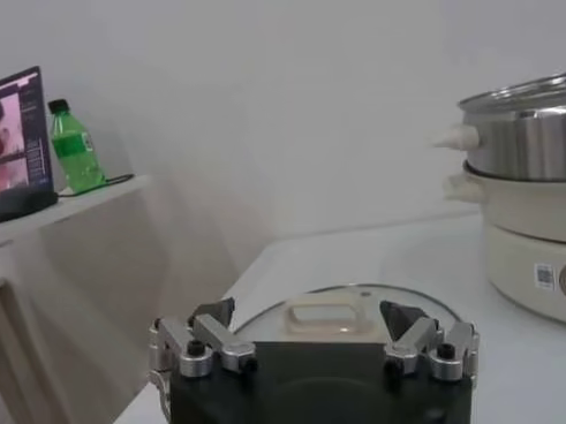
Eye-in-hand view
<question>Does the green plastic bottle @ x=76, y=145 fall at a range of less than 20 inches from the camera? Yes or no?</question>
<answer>No.</answer>
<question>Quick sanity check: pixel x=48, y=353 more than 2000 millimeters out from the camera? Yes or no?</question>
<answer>No.</answer>
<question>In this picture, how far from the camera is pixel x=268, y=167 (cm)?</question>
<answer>81 centimeters.</answer>
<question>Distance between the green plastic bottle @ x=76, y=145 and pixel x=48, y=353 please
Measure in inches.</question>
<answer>I get 38 inches.</answer>
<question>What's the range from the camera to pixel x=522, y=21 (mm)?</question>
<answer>I'd estimate 581 millimeters.</answer>
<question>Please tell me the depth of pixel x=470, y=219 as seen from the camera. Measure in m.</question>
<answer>Maybe 0.67 meters.</answer>
